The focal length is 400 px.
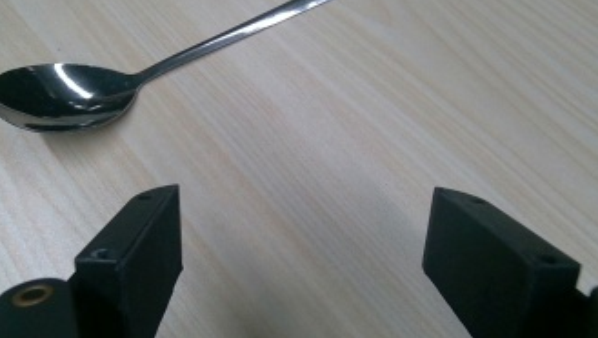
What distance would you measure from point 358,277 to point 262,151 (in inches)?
2.37

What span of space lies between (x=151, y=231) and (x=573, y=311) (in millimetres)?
77

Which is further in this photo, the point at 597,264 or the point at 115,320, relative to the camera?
the point at 597,264

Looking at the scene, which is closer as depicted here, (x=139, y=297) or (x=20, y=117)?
(x=139, y=297)

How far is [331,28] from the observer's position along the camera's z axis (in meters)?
0.188

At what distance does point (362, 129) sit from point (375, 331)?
0.079m

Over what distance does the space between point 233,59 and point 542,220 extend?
0.470 feet

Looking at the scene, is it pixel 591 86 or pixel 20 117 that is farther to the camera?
pixel 591 86

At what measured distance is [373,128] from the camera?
170 mm

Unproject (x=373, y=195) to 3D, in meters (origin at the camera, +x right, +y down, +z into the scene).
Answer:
(0.029, 0.010, 0.158)

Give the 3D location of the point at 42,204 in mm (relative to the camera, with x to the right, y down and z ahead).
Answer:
(-94, 13, 136)

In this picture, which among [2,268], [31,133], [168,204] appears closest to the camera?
[168,204]

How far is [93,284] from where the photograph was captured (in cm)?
6.4

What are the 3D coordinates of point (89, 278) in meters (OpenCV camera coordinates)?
(-0.035, 0.019, 0.063)

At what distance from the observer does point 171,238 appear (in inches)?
3.51

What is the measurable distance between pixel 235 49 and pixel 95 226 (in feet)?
0.310

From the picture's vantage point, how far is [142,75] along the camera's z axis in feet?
0.534

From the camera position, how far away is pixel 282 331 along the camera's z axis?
0.436 feet

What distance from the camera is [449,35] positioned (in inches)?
7.71

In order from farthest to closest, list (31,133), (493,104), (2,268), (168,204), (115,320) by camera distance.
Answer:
1. (493,104)
2. (31,133)
3. (2,268)
4. (168,204)
5. (115,320)

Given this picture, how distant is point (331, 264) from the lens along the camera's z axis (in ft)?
0.474

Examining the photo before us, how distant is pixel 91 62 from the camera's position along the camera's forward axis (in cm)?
16.2

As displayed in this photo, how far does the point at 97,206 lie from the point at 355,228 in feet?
0.317
